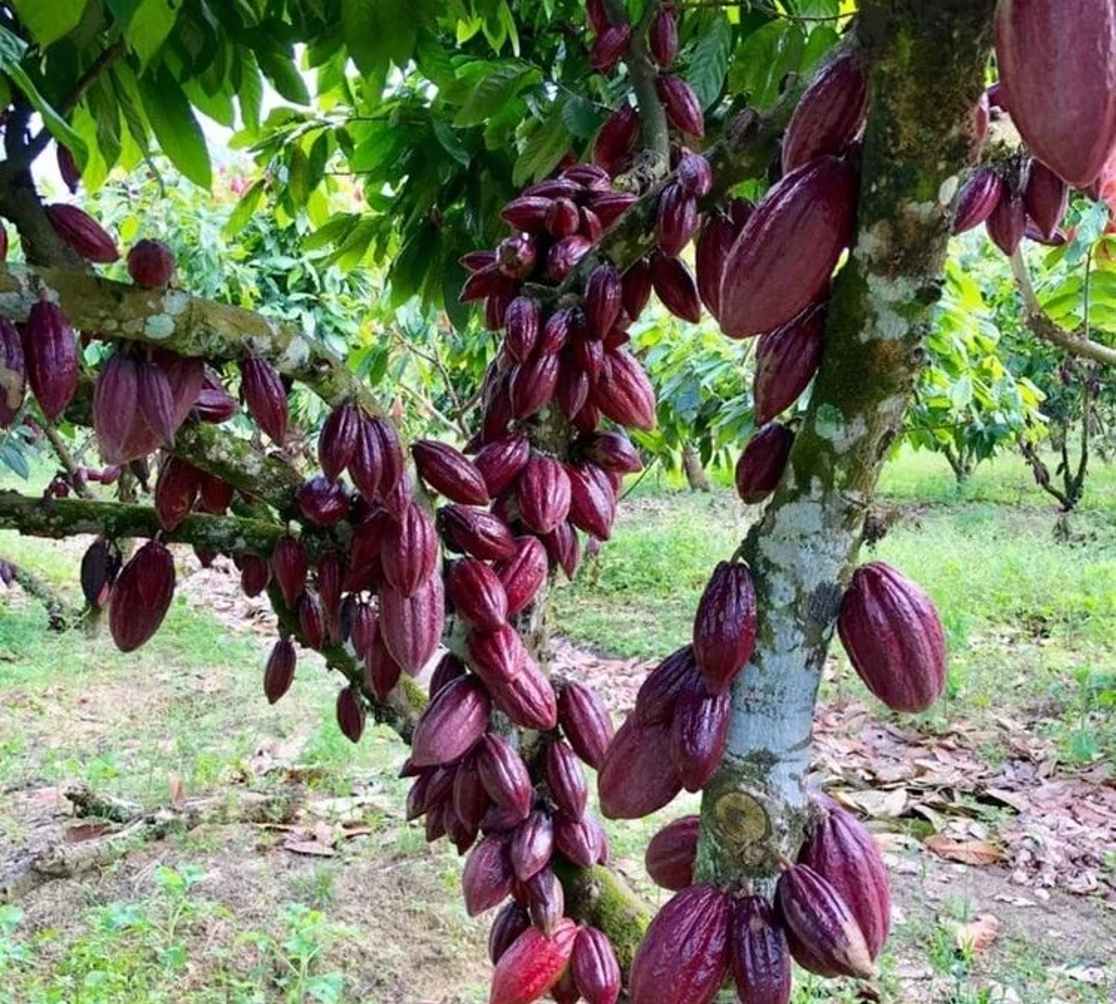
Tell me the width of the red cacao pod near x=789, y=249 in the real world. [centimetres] 8.7 cm
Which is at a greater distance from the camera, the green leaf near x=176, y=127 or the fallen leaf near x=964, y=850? the fallen leaf
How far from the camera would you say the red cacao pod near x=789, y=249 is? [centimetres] 139.5 cm
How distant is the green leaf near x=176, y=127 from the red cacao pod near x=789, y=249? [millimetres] 1184 mm
